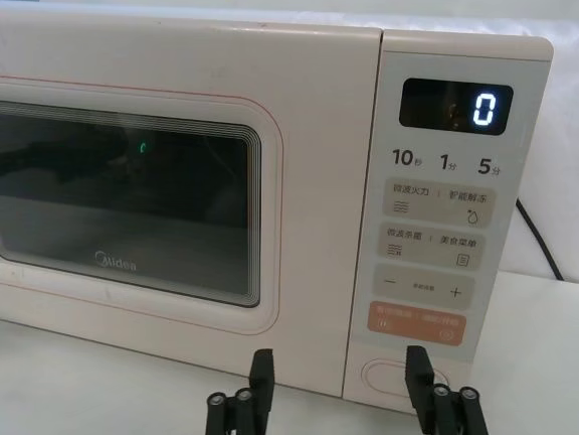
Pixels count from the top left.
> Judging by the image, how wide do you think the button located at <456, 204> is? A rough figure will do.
2 centimetres
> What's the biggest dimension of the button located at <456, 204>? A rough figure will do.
6 centimetres
